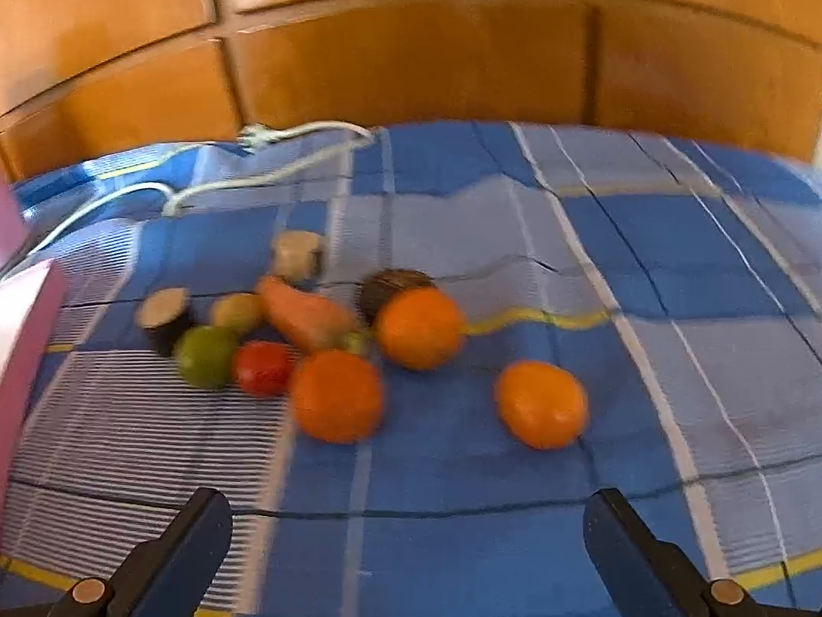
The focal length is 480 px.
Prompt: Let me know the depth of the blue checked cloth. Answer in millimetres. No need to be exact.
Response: 212 mm

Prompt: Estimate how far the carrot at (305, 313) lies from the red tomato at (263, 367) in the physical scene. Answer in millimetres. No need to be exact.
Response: 36 mm

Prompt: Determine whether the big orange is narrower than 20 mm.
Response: no

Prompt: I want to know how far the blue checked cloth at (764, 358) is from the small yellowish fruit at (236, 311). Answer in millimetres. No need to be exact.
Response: 301 mm

